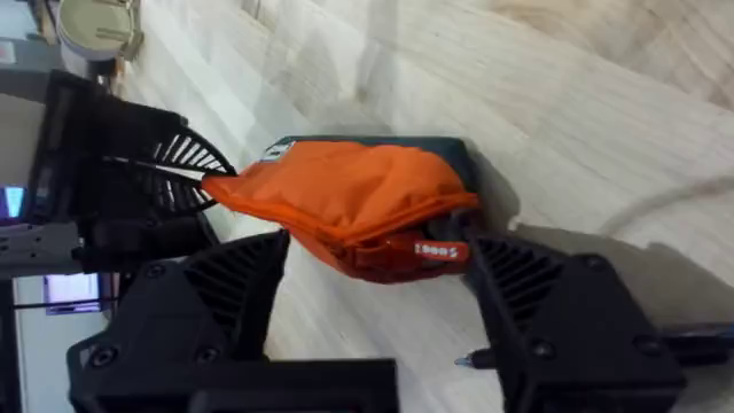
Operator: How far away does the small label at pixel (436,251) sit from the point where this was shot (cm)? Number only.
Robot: 19
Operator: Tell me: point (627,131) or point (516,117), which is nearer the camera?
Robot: point (627,131)
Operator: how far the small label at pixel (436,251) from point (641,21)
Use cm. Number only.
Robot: 13
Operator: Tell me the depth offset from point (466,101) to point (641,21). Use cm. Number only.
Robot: -7
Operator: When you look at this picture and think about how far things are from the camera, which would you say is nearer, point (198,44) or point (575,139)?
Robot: point (575,139)
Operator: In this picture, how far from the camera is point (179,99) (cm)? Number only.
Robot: 65
